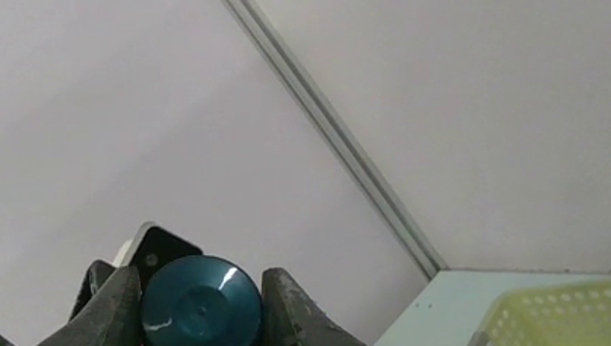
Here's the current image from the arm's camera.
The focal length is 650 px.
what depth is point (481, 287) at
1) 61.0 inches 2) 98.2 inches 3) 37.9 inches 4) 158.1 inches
3
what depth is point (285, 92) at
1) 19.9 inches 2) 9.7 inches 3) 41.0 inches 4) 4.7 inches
3
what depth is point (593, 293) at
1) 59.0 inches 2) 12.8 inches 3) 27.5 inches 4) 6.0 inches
3
